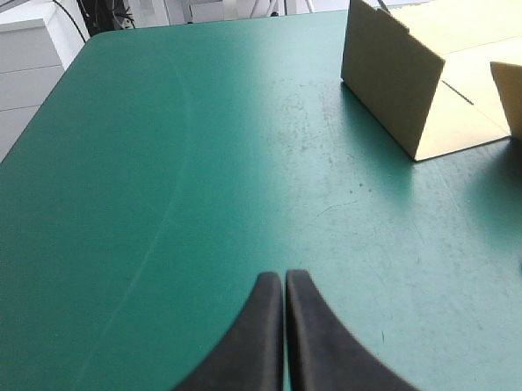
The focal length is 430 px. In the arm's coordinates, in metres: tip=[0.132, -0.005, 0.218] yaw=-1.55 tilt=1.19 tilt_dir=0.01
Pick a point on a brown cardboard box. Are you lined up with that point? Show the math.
Brown cardboard box: pixel (395, 88)
Spot straight below the gripper: below the picture
Gap right in the picture ≈ 0.118 m
Gap up in the picture ≈ 0.305 m
Picture right, in the arm's axes = (cos(yaw), sin(yaw)) = (cos(-1.55), sin(-1.55)) = (0.021, -1.000)
Picture up, in the arm's axes = (-sin(yaw), cos(yaw)) = (1.000, 0.021)
Move = gap right × picture right + gap up × picture up = 0.118 × (0.021, -1.000) + 0.305 × (1.000, 0.021) = (0.307, -0.112) m
Target = tip + move = (0.132, -0.005) + (0.307, -0.112) = (0.439, -0.117) m
Distance to move = √(0.307² + (-0.112)²) = 0.327 m
Lined up (within 0.02 m)? 0.327 ≥ 0.02, so no
